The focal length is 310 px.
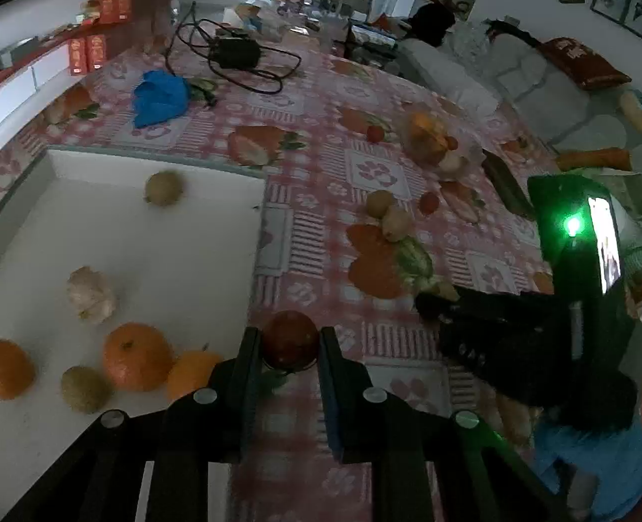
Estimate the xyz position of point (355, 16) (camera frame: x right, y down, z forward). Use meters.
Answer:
(0.752, -4.286, 4.186)

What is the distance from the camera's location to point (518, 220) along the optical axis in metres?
0.391

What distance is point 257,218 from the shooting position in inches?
9.32

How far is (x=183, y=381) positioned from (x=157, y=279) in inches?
3.23

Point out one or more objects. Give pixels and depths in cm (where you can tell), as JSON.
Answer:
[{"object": "dark red round fruit", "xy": [290, 339], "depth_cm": 10.7}, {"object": "pale lumpy fruit", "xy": [91, 294], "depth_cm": 13.6}, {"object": "white tray", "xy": [154, 153]}]

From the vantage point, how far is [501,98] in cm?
161.5

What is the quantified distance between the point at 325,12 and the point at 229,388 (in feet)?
18.974

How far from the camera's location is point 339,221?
0.264 metres

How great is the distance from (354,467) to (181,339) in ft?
0.418

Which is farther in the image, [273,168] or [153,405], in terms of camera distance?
[273,168]

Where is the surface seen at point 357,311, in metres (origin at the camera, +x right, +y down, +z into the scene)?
(0.026, 0.035, 0.216)

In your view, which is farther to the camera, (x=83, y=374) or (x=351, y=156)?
(x=351, y=156)

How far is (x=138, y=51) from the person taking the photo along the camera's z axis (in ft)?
1.114

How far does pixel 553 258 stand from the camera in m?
0.107

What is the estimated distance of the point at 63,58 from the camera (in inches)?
43.74

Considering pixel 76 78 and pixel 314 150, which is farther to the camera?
pixel 76 78

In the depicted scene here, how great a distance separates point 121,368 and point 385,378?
0.158 m

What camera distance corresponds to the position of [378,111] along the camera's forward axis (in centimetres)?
44.3
